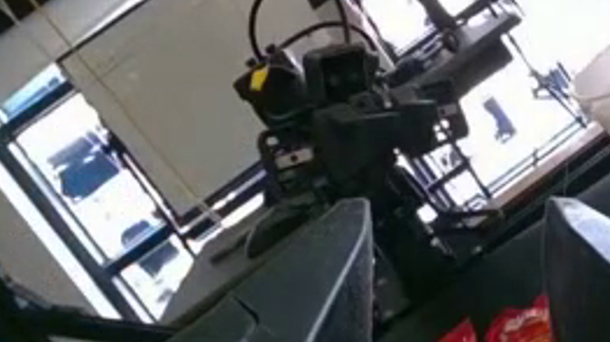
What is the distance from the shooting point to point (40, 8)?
3.687m

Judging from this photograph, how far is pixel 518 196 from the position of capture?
2.726 feet

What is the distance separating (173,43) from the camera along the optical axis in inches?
134.25

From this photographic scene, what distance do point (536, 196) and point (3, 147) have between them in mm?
3405

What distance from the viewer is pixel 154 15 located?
340.4cm

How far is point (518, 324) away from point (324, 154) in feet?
0.661

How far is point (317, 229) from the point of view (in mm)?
94

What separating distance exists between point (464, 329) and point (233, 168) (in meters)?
2.856

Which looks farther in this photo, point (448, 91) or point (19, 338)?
point (19, 338)

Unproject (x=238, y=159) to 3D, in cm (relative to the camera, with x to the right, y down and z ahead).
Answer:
(-28.6, -6.1, 347.2)

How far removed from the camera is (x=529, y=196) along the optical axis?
2.650ft

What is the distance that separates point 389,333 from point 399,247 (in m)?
0.084

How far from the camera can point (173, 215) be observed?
352.4 centimetres

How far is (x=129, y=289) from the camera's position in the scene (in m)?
3.806

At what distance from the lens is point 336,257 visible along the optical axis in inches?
3.32

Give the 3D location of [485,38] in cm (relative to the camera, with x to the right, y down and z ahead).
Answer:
(30.2, -22.2, 121.9)

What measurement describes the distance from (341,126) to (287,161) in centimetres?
5.5

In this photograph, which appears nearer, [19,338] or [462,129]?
[462,129]

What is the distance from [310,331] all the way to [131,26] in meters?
3.491

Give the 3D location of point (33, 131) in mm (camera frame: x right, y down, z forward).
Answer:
(-1274, -200, 3759)
